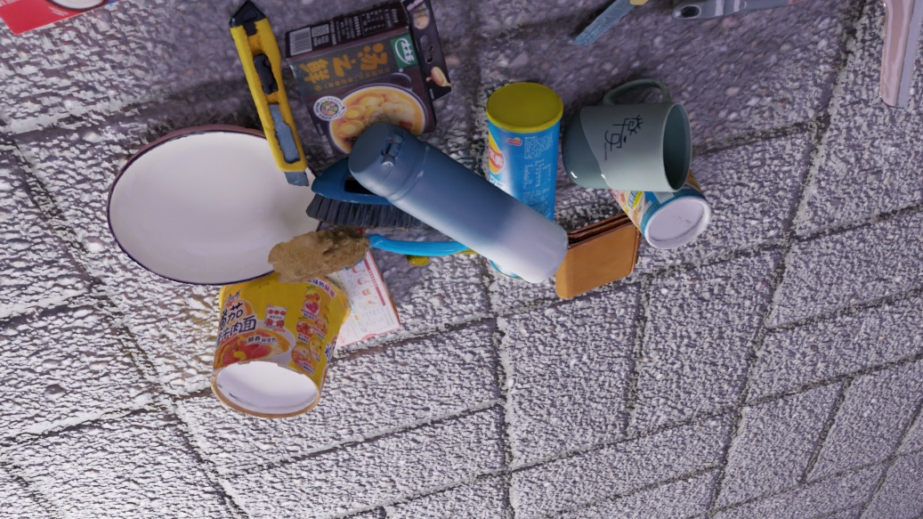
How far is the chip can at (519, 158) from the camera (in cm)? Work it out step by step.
Opposite edges: (538, 82), (528, 206)
Physical size across the line of sight ≈ 12.5 cm
Size in pixels = √((538 - 528)² + (206 - 82)²) = 124 px
Focal length ≈ 820 px
Distance from the camera = focal length · physical size / size in pixels = 820 · 12.5 / 124 = 82.7 cm
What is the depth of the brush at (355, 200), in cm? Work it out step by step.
Opposite edges: (336, 161), (412, 228)
Physical size across the line of sight ≈ 9.5 cm
Size in pixels = √((412 - 336)² + (228 - 161)²) = 101 px
Distance from the camera = focal length · physical size / size in pixels = 820 · 9.5 / 101 = 77.1 cm
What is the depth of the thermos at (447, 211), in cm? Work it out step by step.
Opposite edges: (356, 140), (561, 262)
Physical size across the line of sight ≈ 21.7 cm
Size in pixels = √((561 - 356)² + (262 - 140)²) = 239 px
Distance from the camera = focal length · physical size / size in pixels = 820 · 21.7 / 239 = 74.5 cm
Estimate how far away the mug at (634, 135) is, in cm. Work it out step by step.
Opposite edges: (563, 135), (691, 135)
Physical size across the line of sight ≈ 12.4 cm
Size in pixels = 691 - 563 = 128 px
Distance from the camera = focal length · physical size / size in pixels = 820 · 12.4 / 128 = 79.4 cm
